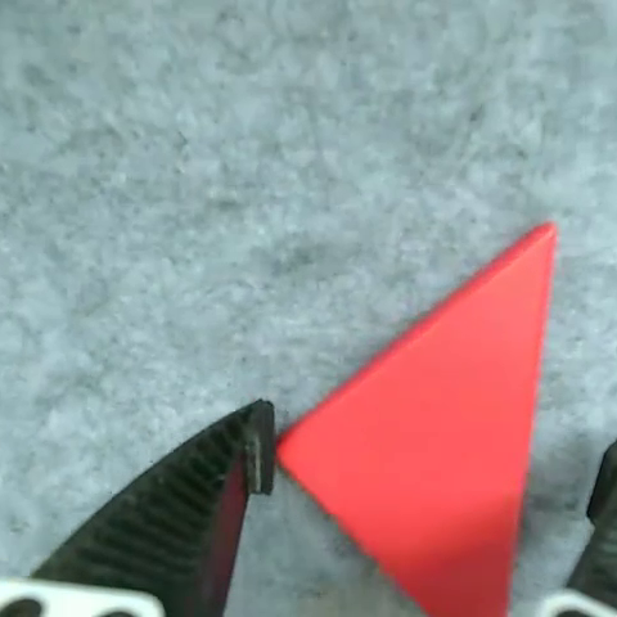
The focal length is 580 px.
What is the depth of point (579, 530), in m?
0.13
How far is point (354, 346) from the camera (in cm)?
11.8
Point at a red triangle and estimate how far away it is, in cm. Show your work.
Location: (413, 455)
Edge pixels: (326, 399), (531, 425)
Apparent size = √((531 − 326)² + (425 − 399)²) = 207 px
Actual size ≈ 4.0 cm
Distance from the camera = focal length × actual size ÷ apparent size = 580 × 4.0 ÷ 207 = 11.2 cm
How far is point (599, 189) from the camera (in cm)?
10.7
